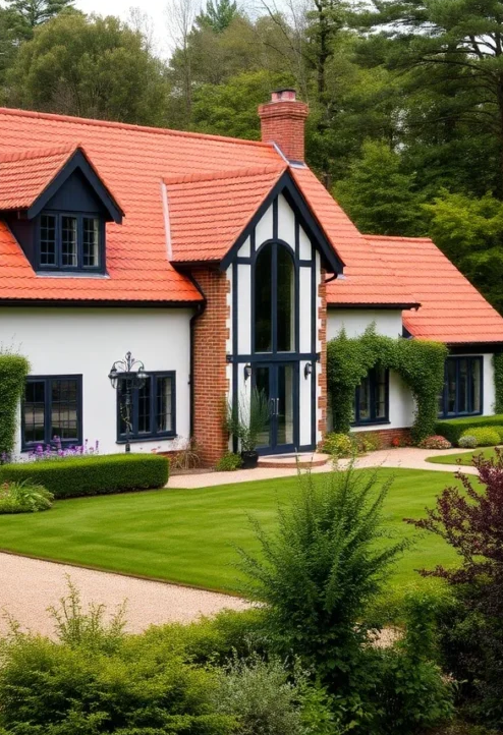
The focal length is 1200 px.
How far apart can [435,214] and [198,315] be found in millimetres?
20326

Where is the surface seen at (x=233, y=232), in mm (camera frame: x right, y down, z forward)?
(-384, -2907, 25744)

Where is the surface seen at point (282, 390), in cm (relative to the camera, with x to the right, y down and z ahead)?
(71, 52, 2745)

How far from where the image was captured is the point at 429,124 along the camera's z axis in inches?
1937

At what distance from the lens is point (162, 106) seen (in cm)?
5984

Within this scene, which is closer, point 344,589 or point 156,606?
point 344,589

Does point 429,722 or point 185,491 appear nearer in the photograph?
point 429,722

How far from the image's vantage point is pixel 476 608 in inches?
410

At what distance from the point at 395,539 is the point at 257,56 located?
49.0 metres

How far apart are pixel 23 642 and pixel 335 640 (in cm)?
270

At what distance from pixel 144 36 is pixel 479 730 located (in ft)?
192

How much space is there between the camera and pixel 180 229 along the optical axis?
88.8ft

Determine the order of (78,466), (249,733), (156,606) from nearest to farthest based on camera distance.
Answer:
(249,733)
(156,606)
(78,466)

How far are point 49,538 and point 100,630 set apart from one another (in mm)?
9084

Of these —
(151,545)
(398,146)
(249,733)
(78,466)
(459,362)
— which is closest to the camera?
(249,733)

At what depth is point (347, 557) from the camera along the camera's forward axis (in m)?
9.71

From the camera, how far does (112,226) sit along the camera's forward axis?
26.4m

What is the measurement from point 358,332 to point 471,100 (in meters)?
19.7

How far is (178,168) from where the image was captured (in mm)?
29692

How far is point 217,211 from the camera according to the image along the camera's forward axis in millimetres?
26703

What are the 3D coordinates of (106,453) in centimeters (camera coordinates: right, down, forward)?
(-295, 175, 2435)

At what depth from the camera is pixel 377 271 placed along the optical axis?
31.7 m

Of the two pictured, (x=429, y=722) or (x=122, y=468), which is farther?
(x=122, y=468)
